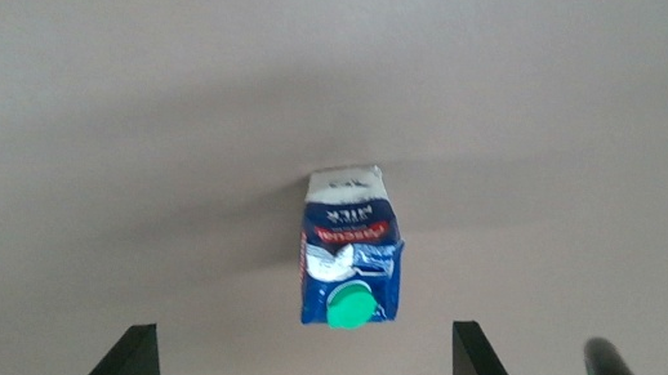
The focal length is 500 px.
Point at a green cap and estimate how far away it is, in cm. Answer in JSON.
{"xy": [351, 307], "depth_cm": 34.2}
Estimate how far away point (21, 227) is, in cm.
52.7
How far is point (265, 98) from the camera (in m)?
0.503
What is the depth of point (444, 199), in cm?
53.3
